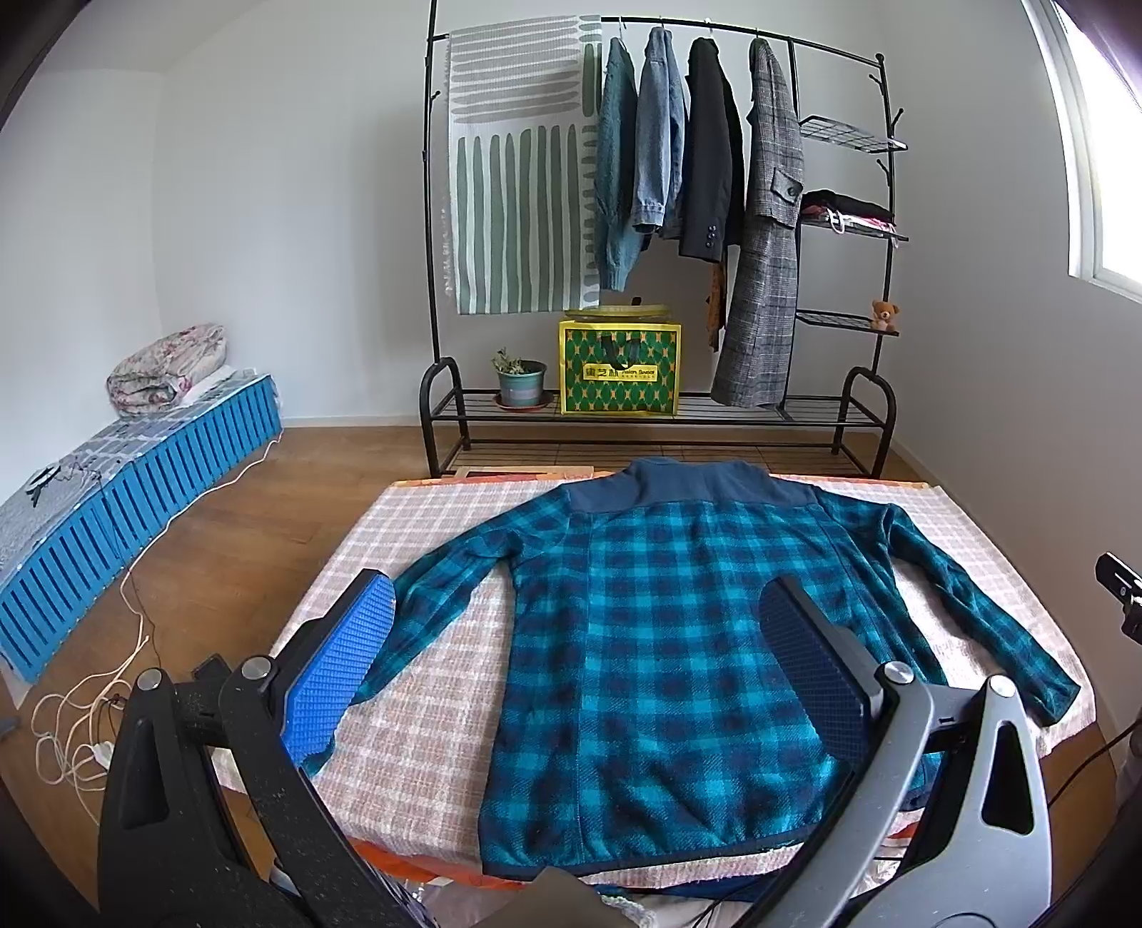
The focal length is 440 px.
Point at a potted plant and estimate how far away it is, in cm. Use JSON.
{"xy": [521, 378], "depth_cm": 124.2}
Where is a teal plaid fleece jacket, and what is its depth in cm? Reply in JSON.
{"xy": [656, 736], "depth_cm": 34.7}
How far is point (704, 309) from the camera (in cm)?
142.4
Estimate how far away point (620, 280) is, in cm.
94.0
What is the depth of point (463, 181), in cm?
99.0
